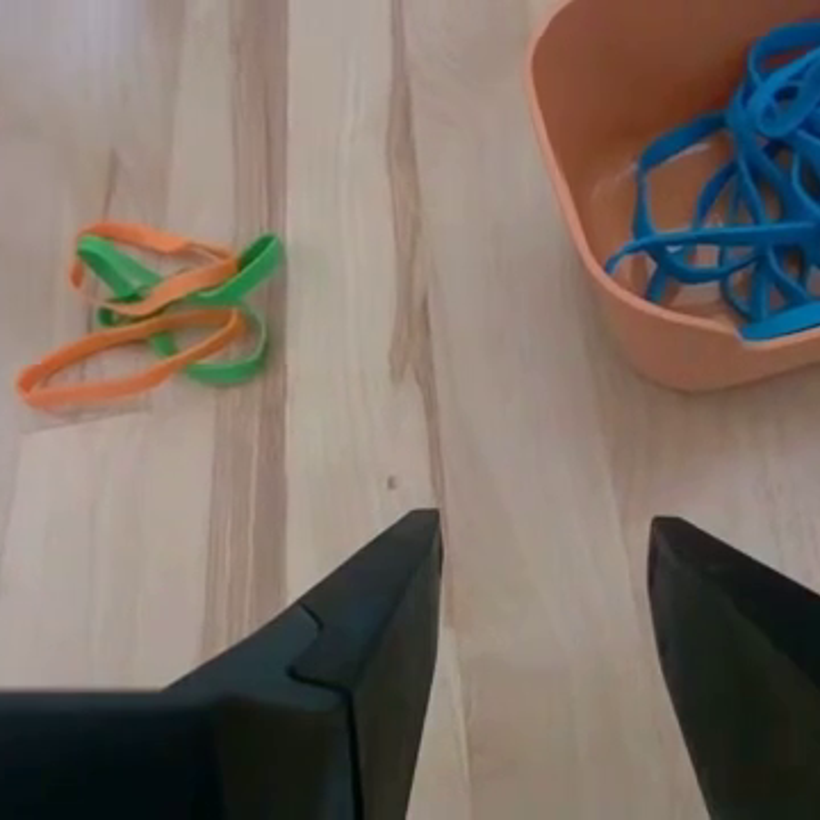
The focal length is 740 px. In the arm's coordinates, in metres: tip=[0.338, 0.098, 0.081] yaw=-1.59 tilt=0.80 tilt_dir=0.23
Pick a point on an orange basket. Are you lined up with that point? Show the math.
Orange basket: pixel (632, 58)
Spot straight below the gripper: (608, 619)
Error right in the image ≈ 0.020 m
Error up in the image ≈ 0.145 m
Image right, in the arm's axes = (cos(yaw), sin(yaw)) = (cos(-1.59), sin(-1.59)) = (-0.019, -1.000)
Image up, in the arm's axes = (-sin(yaw), cos(yaw)) = (1.000, -0.019)
Move = error right × image right + error up × image up = 0.020 × (-0.019, -1.000) + 0.145 × (1.000, -0.019) = (0.145, -0.023) m
Target = tip + move = (0.338, 0.098) + (0.145, -0.023) = (0.483, 0.075) m
Distance to move = √(0.145² + (-0.023)²) = 0.147 m
Lined up (within 0.02 m)? 0.147 ≥ 0.02, so no
